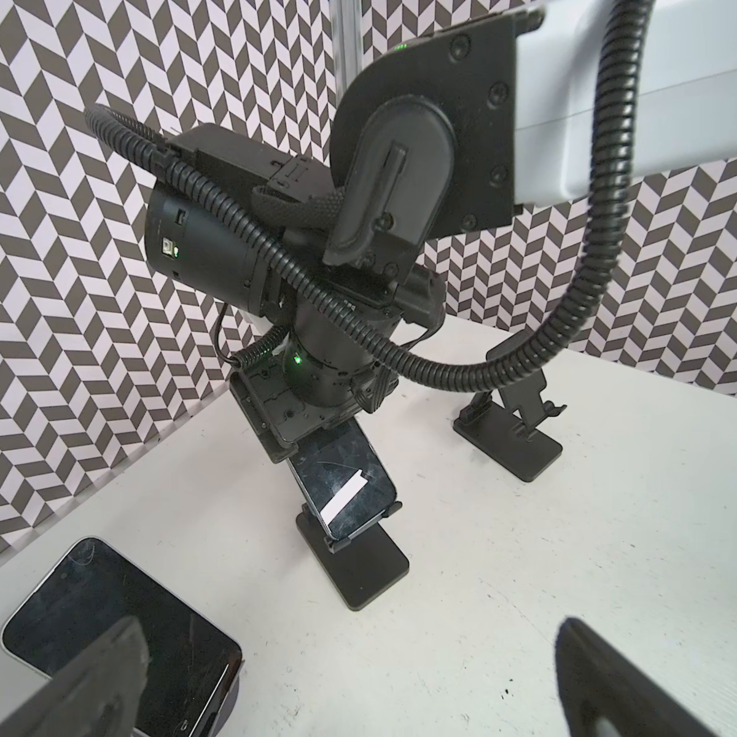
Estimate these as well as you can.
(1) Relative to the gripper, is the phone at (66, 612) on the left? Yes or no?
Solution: yes
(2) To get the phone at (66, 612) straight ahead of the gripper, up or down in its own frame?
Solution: down
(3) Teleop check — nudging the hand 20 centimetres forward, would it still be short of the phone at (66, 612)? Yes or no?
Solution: no
